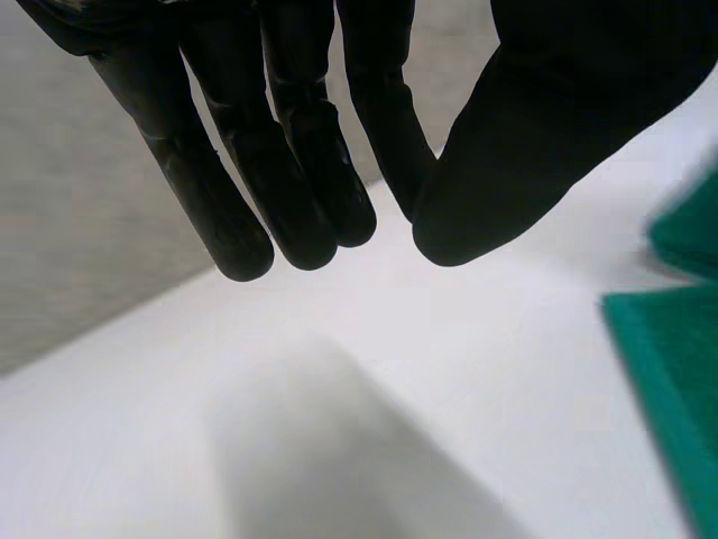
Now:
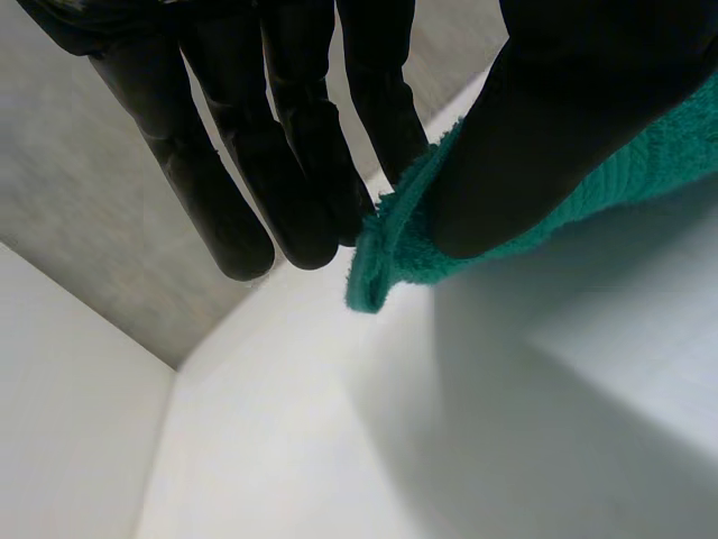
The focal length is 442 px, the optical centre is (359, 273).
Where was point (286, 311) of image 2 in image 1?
[20, 432]
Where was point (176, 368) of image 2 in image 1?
out of view
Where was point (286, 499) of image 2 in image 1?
out of view
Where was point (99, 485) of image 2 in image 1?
out of view
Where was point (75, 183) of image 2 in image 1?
out of view
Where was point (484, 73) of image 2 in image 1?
hidden
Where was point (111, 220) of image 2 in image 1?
out of view
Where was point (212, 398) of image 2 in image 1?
out of view
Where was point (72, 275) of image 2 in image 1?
out of view
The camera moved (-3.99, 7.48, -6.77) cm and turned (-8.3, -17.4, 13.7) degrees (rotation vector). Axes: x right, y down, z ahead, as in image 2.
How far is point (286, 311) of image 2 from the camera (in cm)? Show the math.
Match in image 1: (20, 432)
Lens distortion: small
Without the rotation = (20, 432) rotated by (8.3, 17.4, -13.7) degrees = (236, 393)
Parallax in y = 393 − 311 = 82 px
Pixels from centre = 393 − 273 = 120 px
Depth = (focal length × move down − pixels from centre × move ahead) / parallax = (442 × 7.48 − 120 × (-6.77)) / 82 = (3306.16 − (-812.4)) / 82 = 4118.56 / 82 = 50.2 cm
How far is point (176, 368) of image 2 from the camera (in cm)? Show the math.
Match in image 1: out of view, so can't triangulate
Estimated depth ≈ 66.7 cm
